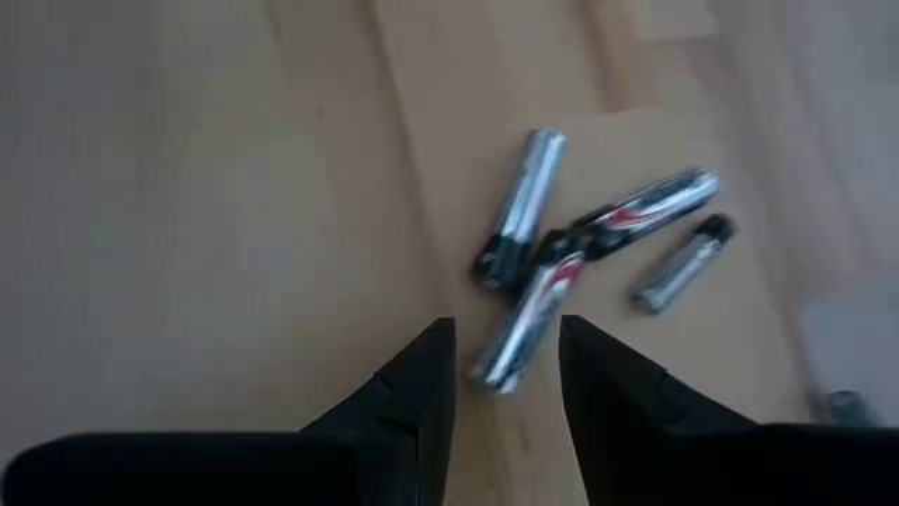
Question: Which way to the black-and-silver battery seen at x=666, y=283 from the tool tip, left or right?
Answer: The answer is right.

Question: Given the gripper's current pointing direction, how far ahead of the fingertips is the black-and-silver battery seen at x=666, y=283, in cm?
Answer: The black-and-silver battery seen at x=666, y=283 is 3.6 cm ahead.

